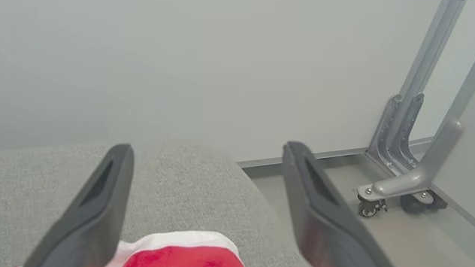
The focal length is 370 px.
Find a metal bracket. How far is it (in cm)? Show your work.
Position in the image: (411, 182)
Edges: (375, 201), (458, 138)
Size in pixels = sqrt((458 - 375)^2 + (201 - 138)^2) = 104 px
True size: about 21.7 cm
Distance from the camera = focal length * true size / size in pixels = 370 * 21.7 / 104 = 77.2 cm
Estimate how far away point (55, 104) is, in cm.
63.4
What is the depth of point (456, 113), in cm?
77.1
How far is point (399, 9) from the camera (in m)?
0.756
